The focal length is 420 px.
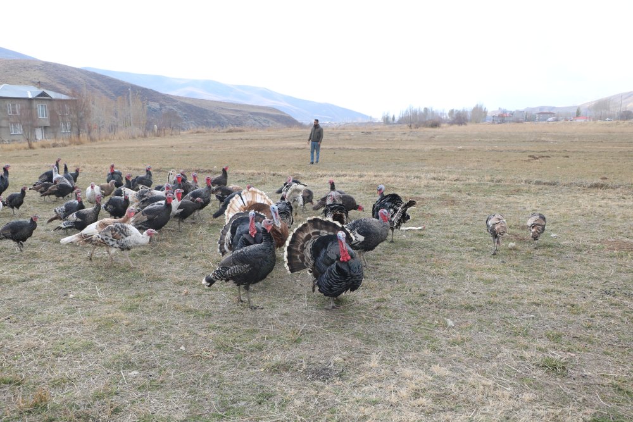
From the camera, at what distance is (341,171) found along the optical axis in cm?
1892

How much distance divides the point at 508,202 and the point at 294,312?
894cm

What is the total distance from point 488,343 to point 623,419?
4.69 ft

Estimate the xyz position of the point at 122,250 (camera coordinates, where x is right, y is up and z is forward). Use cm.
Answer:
(-343, -69, 740)

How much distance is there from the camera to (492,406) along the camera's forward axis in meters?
3.86

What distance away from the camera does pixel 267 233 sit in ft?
20.2

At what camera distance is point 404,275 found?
7.04 metres

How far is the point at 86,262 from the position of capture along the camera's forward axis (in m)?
7.52

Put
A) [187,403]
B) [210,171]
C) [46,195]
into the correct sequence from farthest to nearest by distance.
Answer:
[210,171], [46,195], [187,403]

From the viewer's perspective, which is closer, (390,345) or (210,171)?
(390,345)

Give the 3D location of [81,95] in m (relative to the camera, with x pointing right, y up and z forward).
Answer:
(-29.83, 14.61, 53.06)

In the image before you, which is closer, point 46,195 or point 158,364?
point 158,364

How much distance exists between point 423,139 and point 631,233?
3185 centimetres

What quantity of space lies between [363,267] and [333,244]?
1.74 m

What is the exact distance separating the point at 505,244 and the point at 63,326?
7833mm

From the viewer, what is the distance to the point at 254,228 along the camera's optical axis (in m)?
6.59

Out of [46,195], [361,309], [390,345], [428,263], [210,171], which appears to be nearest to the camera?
[390,345]

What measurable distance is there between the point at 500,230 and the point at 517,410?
455 cm

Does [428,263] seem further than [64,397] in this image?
Yes

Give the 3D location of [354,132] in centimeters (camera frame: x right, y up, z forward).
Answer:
(503, 1048, 5584)

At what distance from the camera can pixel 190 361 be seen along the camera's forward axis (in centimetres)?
457

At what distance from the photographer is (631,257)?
302 inches

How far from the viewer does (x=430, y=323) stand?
5.42 metres
